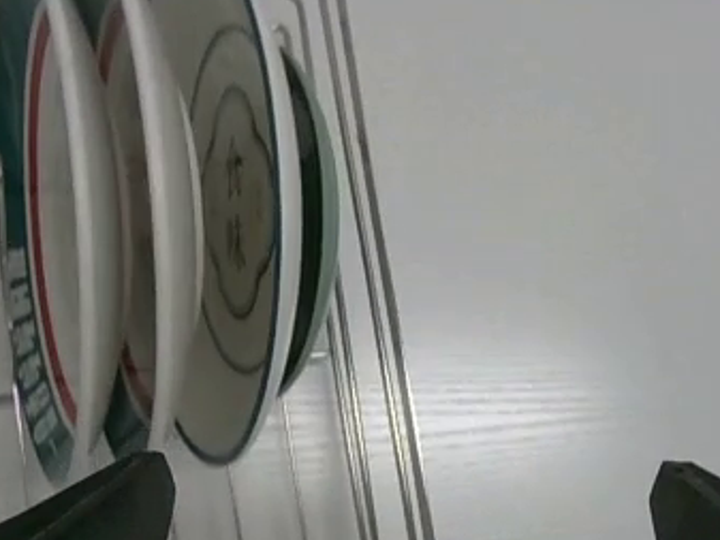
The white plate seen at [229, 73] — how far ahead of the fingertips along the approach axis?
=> 7.8 inches
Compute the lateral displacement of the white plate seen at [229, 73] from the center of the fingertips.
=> 2.5 inches left
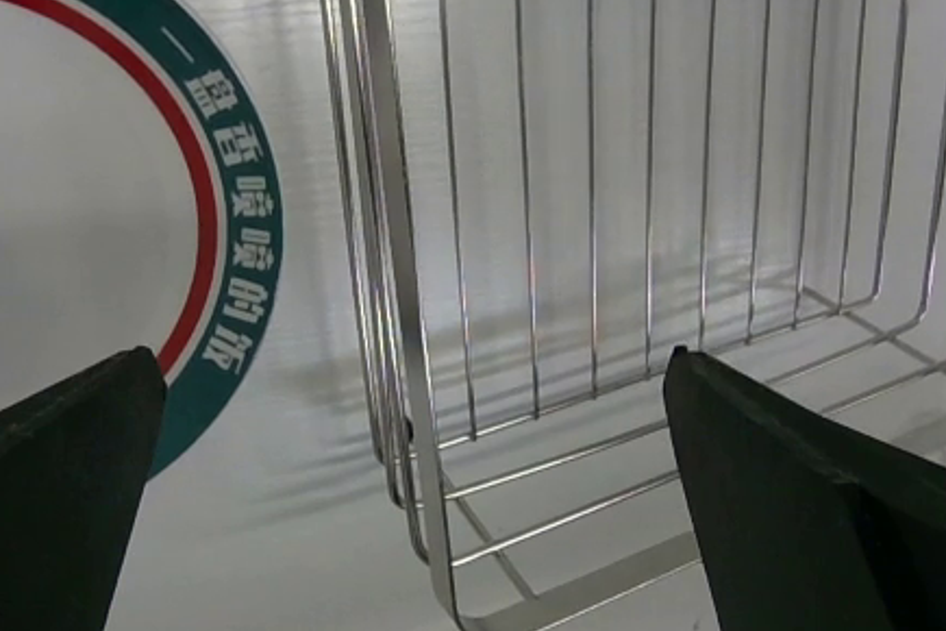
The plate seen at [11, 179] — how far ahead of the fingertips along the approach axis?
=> 4.2 inches
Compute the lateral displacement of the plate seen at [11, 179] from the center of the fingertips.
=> 5.0 inches left
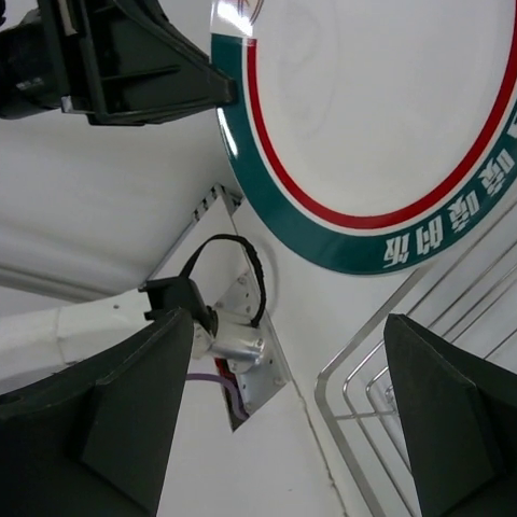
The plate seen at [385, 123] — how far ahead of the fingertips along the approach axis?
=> 3.5 inches
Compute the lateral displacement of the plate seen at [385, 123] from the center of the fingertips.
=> 1.8 inches right
